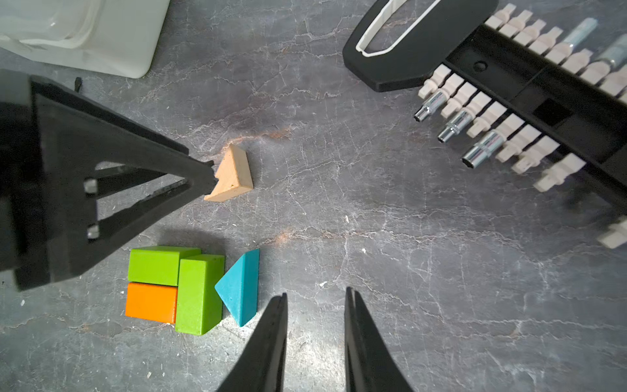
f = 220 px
Query: Where in the image can you see the orange cuboid? Don't guess: give "unknown" if it isn't shown.
Result: (x=150, y=302)
Query: If I'm looking through this camera, how far away is the spot at (x=209, y=334)? Give it in cm. Number only.
Result: 22.7
Query: Along the viewing direction, how far away is the teal prism? Give it in cm. Number only. Don't guess: give "unknown" if it isn't shown.
Result: 19.4
Query: camera to the tan prism distance pls
Give it in cm. Number only. Don't guess: give "unknown" if it isn't shown.
Result: 21.2
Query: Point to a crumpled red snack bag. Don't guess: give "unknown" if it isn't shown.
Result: unknown
Query: Find a green cuboid and give the pixel. Don't guess: give "unknown" if it isn't shown.
Result: (x=200, y=294)
